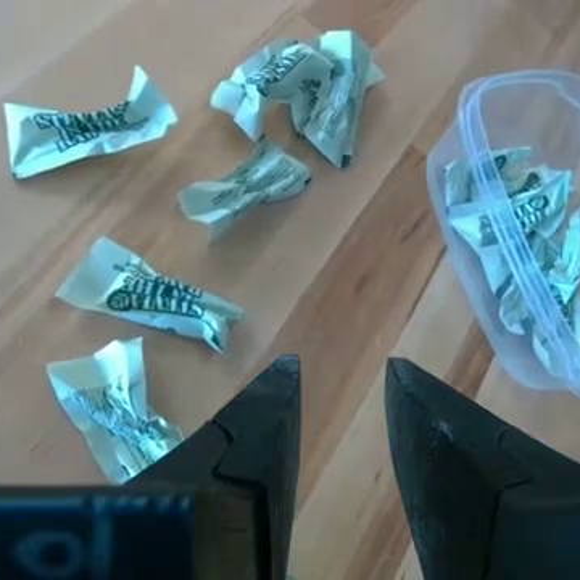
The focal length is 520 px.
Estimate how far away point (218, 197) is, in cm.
19.9
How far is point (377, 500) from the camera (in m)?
0.197
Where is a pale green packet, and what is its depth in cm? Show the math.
Location: (57, 137)
Edges: (8, 142), (165, 98)
Apparent size = √((165 − 8)² + (142 − 98)²) = 163 px
True size ≈ 5.7 cm
Depth = focal length × true size / apparent size = 520 × 5.7 / 163 = 18.2 cm
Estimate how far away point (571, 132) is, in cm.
31.0
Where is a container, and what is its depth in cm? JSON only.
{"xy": [543, 110], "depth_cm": 30.7}
